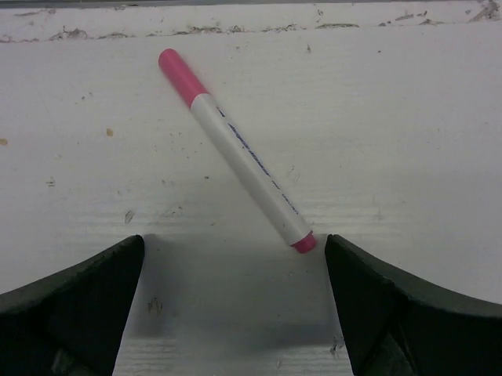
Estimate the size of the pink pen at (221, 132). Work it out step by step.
Actual size ≈ 12.5 cm
Edge pixels: (163, 52), (308, 250)
Size in pixels = √((308 - 163)² + (250 - 52)²) = 245 px
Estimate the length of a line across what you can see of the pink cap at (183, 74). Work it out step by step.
Actual size ≈ 1.2 cm
Edge pixels: (172, 82), (190, 69)
Size in pixels = √((190 - 172)² + (82 - 69)²) = 22 px
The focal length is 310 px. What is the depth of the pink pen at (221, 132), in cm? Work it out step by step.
Distance = focal length × actual size / size in pixels = 310 × 12.5 / 245 = 15.8 cm
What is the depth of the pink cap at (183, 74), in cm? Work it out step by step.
Distance = focal length × actual size / size in pixels = 310 × 1.2 / 22 = 16.9 cm
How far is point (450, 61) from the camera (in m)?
0.165
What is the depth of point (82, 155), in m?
0.156
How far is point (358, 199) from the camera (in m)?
0.155
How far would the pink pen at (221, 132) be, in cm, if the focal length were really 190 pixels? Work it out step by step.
Distance = focal length × actual size / size in pixels = 190 × 12.5 / 245 = 9.7 cm
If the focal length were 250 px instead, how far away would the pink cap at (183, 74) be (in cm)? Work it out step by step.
Distance = focal length × actual size / size in pixels = 250 × 1.2 / 22 = 13.6 cm
